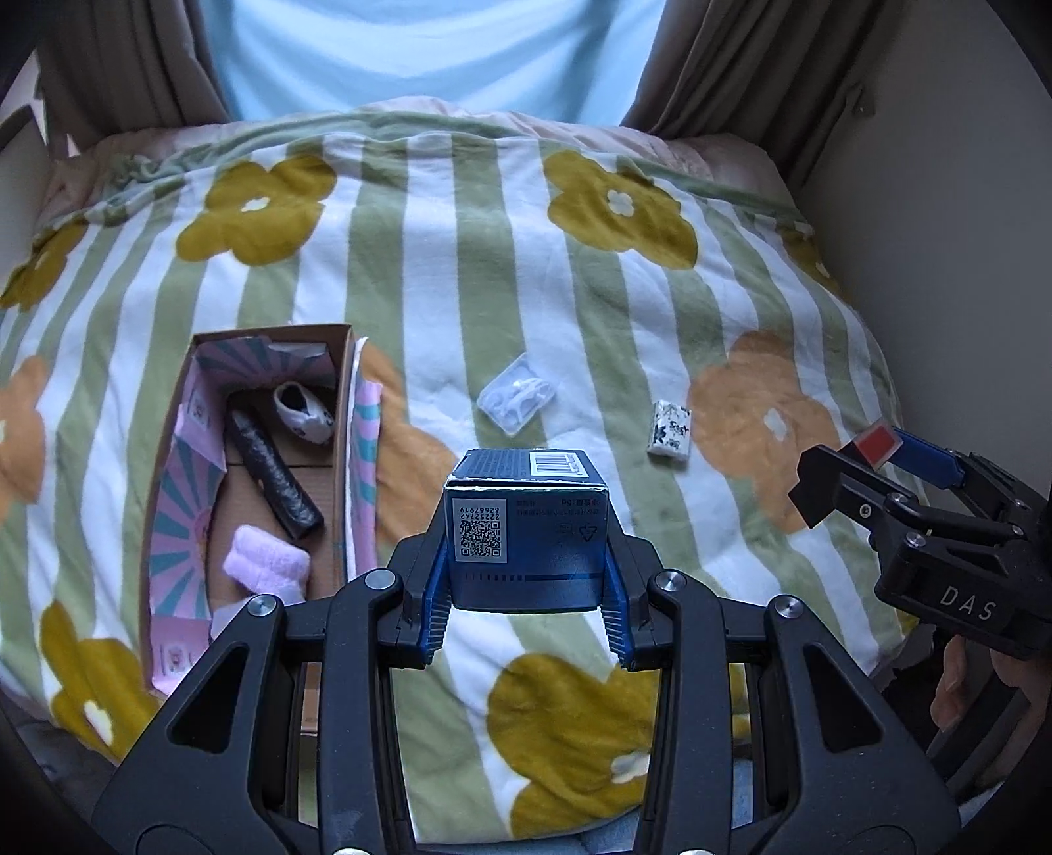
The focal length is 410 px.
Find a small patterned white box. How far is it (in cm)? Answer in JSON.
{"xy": [670, 435], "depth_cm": 43.6}
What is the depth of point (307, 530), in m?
0.303
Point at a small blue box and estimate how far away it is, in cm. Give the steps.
Pixel: (524, 512)
Edge pixels: (446, 531), (606, 531)
Size in pixels = 606 - 446 = 160 px
Actual size ≈ 3.6 cm
Depth = focal length · actual size / size in pixels = 410 · 3.6 / 160 = 9.2 cm
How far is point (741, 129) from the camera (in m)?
0.771
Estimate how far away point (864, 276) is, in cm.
68.6
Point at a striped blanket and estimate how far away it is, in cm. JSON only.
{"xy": [465, 244], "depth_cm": 46.9}
